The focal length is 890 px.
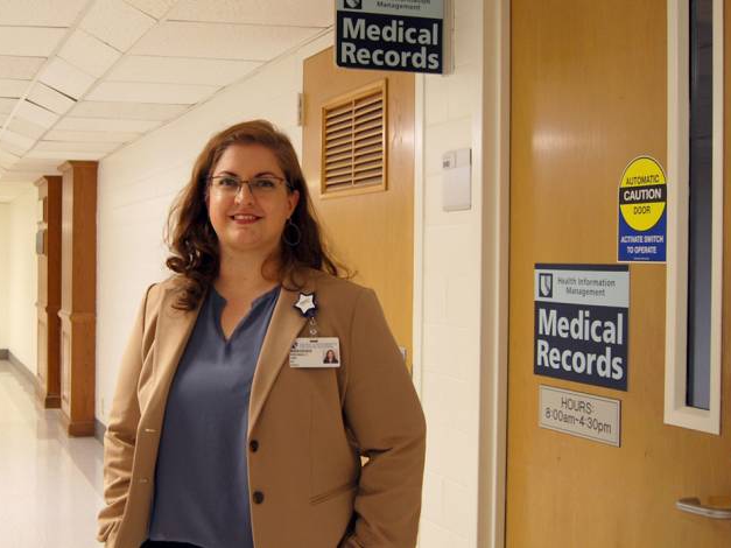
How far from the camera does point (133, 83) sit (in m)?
4.65

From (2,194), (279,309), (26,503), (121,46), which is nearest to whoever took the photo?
(279,309)

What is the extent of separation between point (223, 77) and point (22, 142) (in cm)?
304

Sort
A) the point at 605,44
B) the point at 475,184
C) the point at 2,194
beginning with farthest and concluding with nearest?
the point at 2,194, the point at 475,184, the point at 605,44

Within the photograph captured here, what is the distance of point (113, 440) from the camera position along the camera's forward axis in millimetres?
1906

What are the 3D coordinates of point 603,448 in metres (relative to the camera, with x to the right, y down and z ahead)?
(0.60, 0.44, 2.23)

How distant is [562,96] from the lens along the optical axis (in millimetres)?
2380

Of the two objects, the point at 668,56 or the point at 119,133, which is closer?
the point at 668,56

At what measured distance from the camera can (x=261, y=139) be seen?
186 centimetres

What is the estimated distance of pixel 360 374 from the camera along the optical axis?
178 centimetres

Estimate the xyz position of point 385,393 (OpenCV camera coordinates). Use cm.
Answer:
(4, 24, 178)

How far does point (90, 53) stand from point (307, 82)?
1015mm

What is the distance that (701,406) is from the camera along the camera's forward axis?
6.44ft

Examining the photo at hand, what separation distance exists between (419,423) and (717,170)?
830 mm

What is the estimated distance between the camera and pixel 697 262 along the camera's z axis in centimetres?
196

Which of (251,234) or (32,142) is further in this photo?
(32,142)

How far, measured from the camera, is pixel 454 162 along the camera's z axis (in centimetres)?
274

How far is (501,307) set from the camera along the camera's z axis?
260 cm

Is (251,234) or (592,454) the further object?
(592,454)

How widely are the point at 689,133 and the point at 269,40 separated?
222 cm

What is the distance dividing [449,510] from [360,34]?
1.49m

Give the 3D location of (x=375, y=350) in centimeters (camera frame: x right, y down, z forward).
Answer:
(2, 15, 180)

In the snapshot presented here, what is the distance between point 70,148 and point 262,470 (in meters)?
6.32
